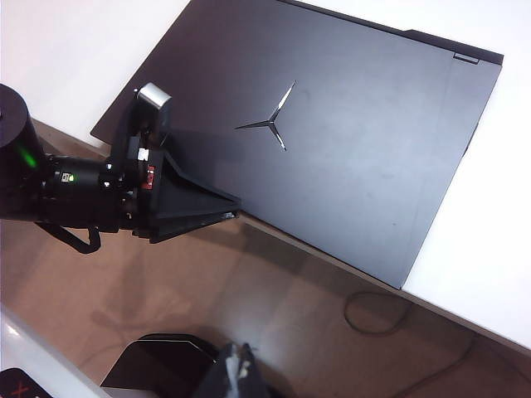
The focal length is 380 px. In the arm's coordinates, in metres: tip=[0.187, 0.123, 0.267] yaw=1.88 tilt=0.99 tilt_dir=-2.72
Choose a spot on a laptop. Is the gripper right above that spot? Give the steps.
Laptop: at (333, 119)
Going straight down, the gripper lands at: (336, 369)
Gap right in the image ≈ 0.028 m
Gap up in the image ≈ 0.226 m
Image right, in the arm's axes = (cos(yaw), sin(yaw)) = (cos(1.88), sin(1.88)) = (-0.304, 0.953)
Image up, in the arm's axes = (-sin(yaw), cos(yaw)) = (-0.953, -0.304)
Move = gap right × image right + gap up × image up = 0.028 × (-0.304, 0.953) + 0.226 × (-0.953, -0.304) = (-0.224, -0.042) m
Goal = tip + move = (0.187, 0.123) + (-0.224, -0.042) = (-0.037, 0.081) m
Distance to move = √((-0.224)² + (-0.042)²) = 0.228 m
Lined up (within 0.02 m)? 0.228 ≥ 0.02, so no
